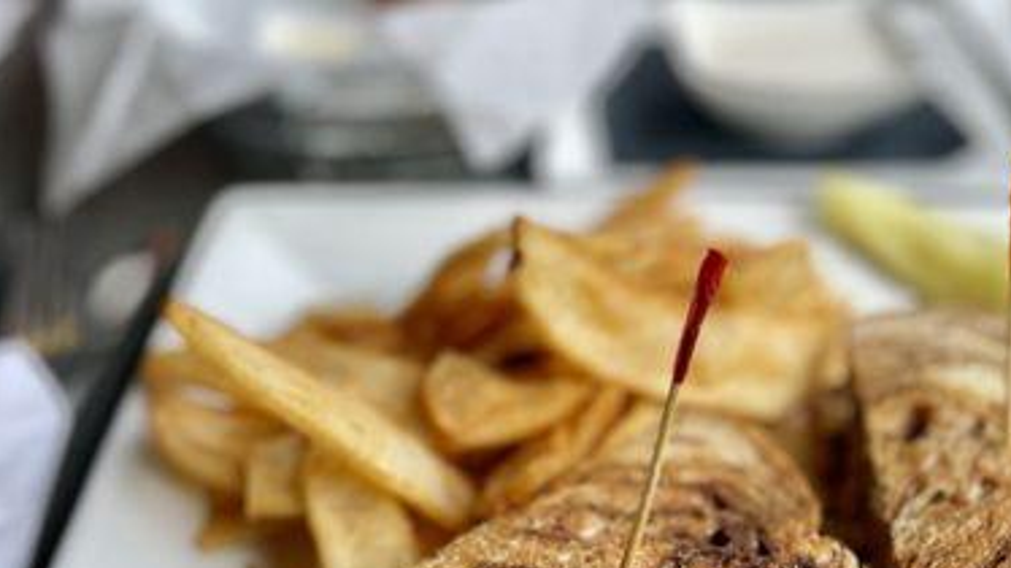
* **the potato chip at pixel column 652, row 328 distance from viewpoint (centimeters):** 51
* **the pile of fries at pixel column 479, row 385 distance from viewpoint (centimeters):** 50
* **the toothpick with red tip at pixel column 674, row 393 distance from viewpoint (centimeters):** 43
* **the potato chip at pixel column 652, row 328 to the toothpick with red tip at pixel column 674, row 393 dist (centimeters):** 8
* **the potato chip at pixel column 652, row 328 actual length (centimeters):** 7
